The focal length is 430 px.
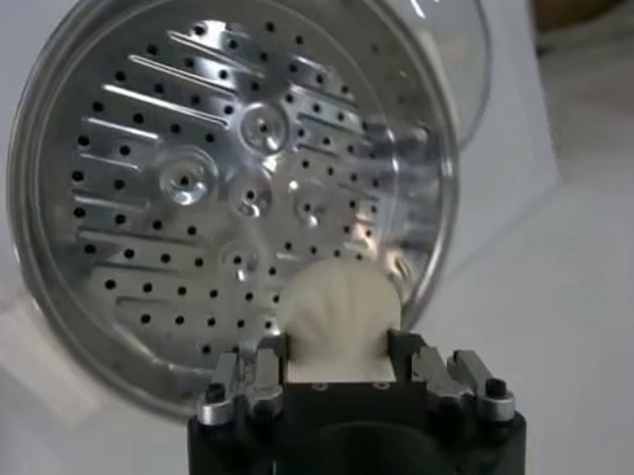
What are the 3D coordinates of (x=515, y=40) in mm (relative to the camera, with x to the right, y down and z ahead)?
(308, -304, 656)

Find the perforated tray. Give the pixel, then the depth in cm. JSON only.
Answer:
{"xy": [234, 207], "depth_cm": 32.5}

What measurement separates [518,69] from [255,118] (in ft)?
1.74

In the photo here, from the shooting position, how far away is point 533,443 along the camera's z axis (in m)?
0.42

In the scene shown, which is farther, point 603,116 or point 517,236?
point 603,116

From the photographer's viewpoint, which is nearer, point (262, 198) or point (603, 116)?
point (262, 198)

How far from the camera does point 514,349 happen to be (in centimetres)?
52.6

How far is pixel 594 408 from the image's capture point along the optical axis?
42.3 cm

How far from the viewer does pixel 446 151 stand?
1.091 ft

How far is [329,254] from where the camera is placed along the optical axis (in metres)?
0.37

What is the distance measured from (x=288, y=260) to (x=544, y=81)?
130.7 centimetres

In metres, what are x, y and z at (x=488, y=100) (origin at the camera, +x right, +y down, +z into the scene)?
(0.263, -0.210, 0.650)

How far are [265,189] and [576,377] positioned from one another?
39.8cm

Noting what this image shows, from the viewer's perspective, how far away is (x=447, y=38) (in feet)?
1.94

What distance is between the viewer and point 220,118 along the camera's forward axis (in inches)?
12.23

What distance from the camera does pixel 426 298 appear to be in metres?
0.35

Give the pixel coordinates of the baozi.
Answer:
(340, 319)

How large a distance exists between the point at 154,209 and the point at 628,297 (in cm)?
55.3

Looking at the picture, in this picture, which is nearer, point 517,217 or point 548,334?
point 548,334
